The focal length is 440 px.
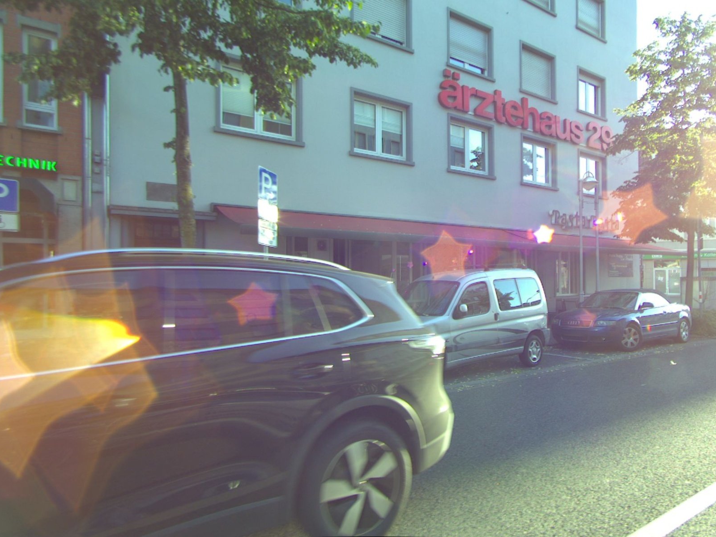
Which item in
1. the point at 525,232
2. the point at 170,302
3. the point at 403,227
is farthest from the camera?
the point at 525,232

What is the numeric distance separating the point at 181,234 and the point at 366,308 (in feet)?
13.1

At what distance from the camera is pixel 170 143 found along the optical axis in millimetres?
5999

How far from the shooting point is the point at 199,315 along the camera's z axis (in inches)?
124

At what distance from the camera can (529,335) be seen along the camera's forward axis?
26.1 ft

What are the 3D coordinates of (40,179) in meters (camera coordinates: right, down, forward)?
(-5.53, -1.49, 7.92)

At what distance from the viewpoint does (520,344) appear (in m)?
7.87

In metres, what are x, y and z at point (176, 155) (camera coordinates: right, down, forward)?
(-2.37, -1.42, 5.88)

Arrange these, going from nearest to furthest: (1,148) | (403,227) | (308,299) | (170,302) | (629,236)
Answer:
(170,302) < (308,299) < (1,148) < (403,227) < (629,236)

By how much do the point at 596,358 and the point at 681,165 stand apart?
8.85m

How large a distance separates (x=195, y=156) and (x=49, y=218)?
2828 millimetres

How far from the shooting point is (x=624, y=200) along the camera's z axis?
14901mm

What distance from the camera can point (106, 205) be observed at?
328 inches

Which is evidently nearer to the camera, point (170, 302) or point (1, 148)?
point (170, 302)

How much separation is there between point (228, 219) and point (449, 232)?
509cm

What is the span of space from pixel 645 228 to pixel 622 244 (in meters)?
0.88

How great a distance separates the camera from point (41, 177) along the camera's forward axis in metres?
7.93

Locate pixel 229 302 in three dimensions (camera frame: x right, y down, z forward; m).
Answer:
(-0.67, 0.17, 2.34)

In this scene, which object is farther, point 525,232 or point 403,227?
point 525,232

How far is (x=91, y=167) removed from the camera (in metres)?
8.35

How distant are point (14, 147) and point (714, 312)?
17369mm

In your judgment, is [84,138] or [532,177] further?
[532,177]

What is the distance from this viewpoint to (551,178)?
52.1 feet
